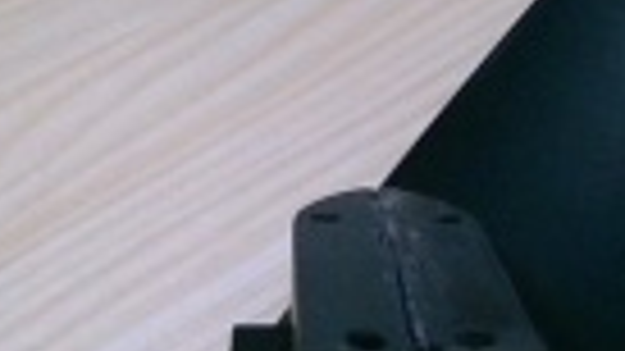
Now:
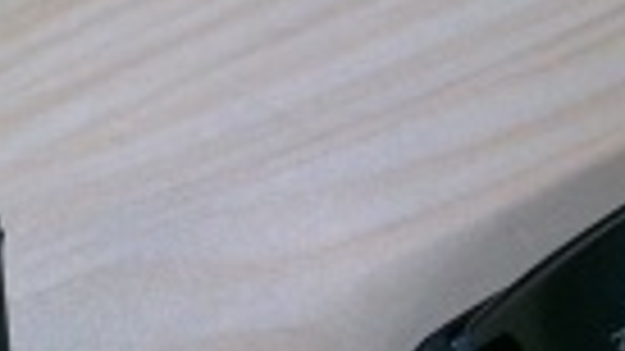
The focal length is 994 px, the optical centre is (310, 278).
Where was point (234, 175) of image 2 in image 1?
out of view
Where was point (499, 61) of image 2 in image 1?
[220, 338]
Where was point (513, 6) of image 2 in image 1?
[231, 289]
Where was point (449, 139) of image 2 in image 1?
out of view
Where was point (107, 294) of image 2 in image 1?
out of view
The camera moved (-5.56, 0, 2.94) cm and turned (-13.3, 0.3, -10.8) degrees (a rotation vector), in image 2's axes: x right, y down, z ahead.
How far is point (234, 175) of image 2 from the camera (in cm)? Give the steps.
Same point in image 1: out of view, so can't triangulate
Depth ≈ 17.5 cm
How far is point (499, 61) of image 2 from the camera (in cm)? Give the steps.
Same point in image 1: (220, 338)
Lens distortion: small
With the camera's turn undone = (220, 338) rotated by (13.3, -0.3, 10.8) degrees = (226, 88)
Parallax in x = 226 − 499 = -273 px
Pixels from centre = 226 − 310 = -84 px
Depth = (focal length × move right − pixels from centre × move ahead) ÷ parallax = (994 × (-5.56) − (-84) × 2.94) ÷ (-273) = (-5526.64 − (-246.96)) ÷ (-273) = -5279.68 ÷ (-273) = 19.3 cm
